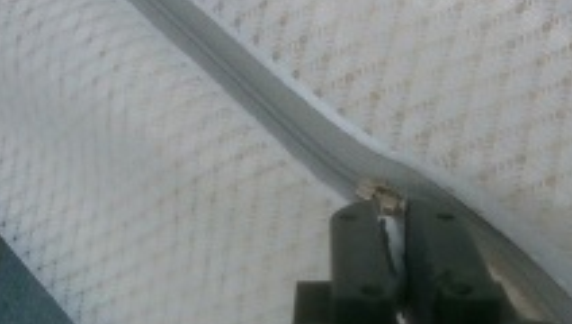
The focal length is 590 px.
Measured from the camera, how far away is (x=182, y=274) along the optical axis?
6.77 inches

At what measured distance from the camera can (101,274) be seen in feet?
0.602

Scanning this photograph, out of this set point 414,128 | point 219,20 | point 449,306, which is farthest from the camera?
point 219,20

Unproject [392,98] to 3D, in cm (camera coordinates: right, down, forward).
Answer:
(2.7, -1.6, 14.7)

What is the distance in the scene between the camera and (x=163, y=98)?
17.8 cm

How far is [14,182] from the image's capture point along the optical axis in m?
0.199

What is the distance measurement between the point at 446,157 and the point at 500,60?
26mm

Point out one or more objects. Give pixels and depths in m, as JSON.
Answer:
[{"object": "zipper", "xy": [211, 60], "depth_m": 0.175}]

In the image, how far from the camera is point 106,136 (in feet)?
0.607

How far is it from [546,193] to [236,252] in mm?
83

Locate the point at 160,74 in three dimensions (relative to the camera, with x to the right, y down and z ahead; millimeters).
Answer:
(-37, -26, 180)

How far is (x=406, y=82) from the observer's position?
0.479 feet

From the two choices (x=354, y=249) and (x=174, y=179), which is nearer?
(x=354, y=249)

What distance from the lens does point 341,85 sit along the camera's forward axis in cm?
15.3

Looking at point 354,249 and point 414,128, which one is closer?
point 354,249

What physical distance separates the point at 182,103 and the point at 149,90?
1.2 cm

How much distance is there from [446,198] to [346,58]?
47 millimetres

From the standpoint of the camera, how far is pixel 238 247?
164 mm
